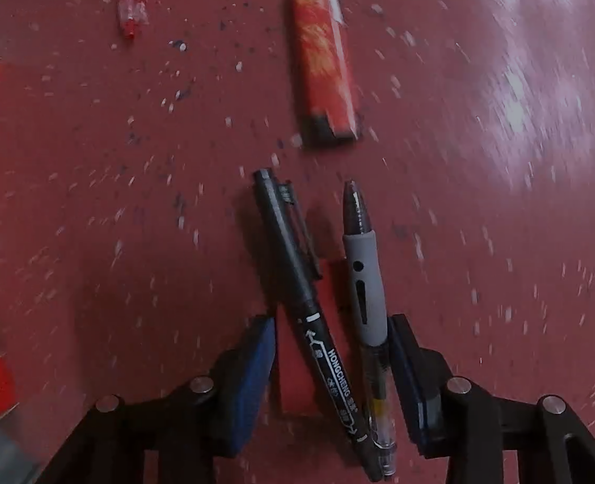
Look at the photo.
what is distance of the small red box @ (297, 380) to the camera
Roughly 0.120 m.

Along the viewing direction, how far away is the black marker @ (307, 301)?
Roughly 0.111 m.

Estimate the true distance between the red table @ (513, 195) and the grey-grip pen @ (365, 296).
Roughly 0.079 m.

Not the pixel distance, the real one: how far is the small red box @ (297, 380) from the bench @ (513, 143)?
Roughly 0.133 m.

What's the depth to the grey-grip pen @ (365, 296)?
Roughly 0.100 m.

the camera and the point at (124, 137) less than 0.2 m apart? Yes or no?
Yes.

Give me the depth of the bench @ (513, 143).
Roughly 0.111 m.

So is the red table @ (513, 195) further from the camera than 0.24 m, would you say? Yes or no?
No.

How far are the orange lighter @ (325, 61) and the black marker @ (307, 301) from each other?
Roughly 0.089 m.

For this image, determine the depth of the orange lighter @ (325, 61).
Roughly 0.110 m.

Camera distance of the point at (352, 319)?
Roughly 0.117 m.

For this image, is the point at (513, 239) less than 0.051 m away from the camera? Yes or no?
No.

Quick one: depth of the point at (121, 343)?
Roughly 0.150 m.

